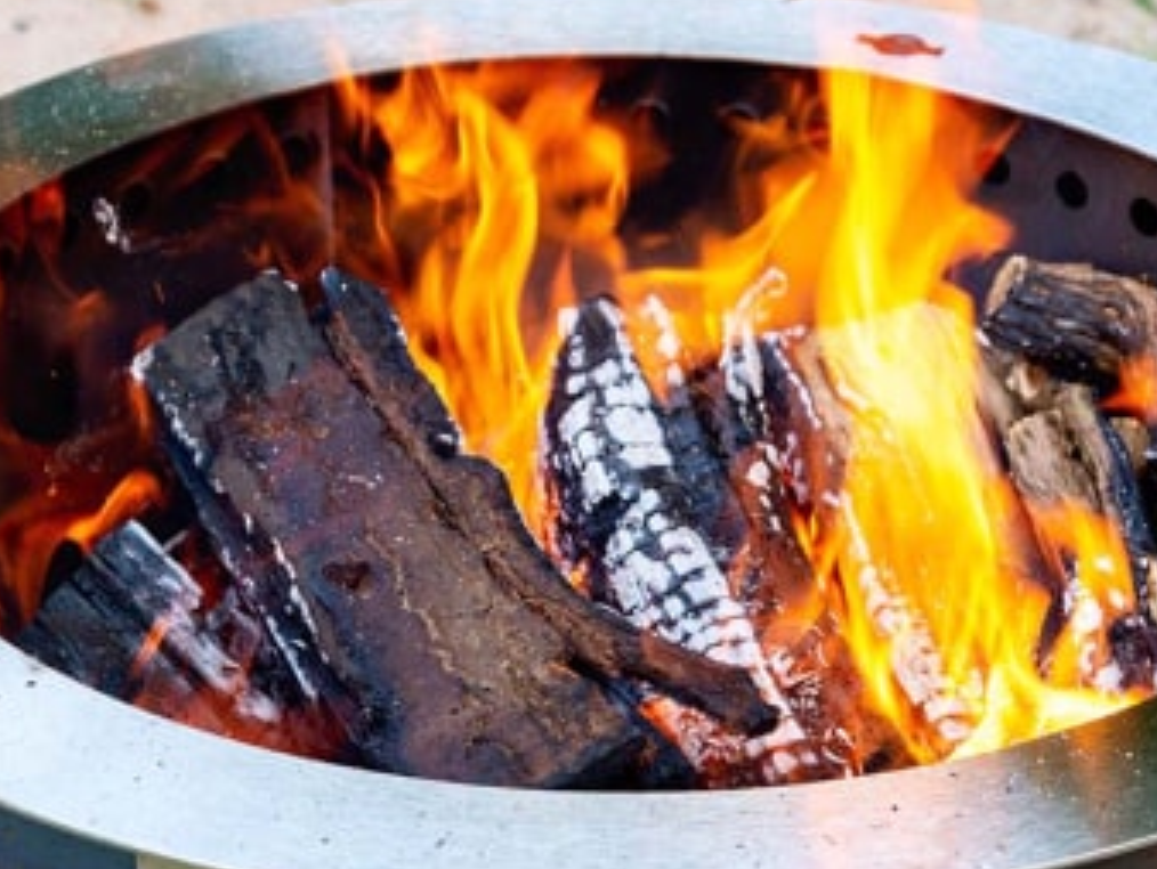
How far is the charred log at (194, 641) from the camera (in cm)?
246.1
